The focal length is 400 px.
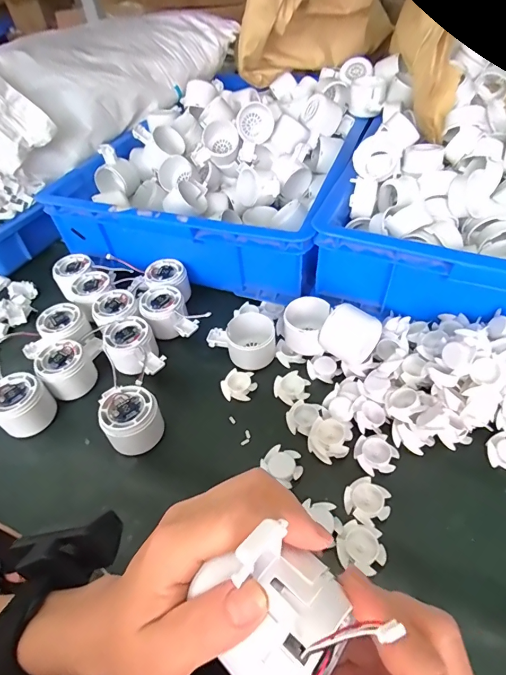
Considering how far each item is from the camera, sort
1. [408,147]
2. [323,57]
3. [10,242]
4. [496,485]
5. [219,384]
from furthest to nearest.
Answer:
[323,57] > [10,242] > [408,147] > [219,384] > [496,485]

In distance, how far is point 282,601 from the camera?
0.533ft

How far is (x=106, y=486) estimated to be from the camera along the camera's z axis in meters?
0.409

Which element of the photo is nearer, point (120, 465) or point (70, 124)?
point (120, 465)

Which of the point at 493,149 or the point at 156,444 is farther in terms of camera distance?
the point at 493,149

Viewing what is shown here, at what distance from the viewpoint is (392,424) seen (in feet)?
1.343

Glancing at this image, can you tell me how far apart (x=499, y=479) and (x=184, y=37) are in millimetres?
890

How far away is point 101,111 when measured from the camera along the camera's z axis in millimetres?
687

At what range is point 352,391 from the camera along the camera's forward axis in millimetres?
441

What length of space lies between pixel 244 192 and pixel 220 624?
0.615 m

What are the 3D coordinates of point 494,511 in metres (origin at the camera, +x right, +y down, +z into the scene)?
(0.218, 0.158, 0.359)

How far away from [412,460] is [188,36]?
0.846m

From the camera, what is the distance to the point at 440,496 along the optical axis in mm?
374

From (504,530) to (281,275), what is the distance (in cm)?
35.4

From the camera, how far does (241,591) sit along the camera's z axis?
0.501 ft

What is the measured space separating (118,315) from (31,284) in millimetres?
218

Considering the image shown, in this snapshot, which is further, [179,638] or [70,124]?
[70,124]

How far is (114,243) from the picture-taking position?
0.592 metres

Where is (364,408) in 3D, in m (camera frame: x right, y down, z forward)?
(0.119, 0.075, 0.421)

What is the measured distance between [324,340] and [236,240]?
0.171 meters

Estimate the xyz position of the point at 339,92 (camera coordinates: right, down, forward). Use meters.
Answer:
(0.157, -0.443, 0.717)

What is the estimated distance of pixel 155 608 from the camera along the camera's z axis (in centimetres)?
17.3

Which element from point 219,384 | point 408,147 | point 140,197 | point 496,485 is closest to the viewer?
point 496,485
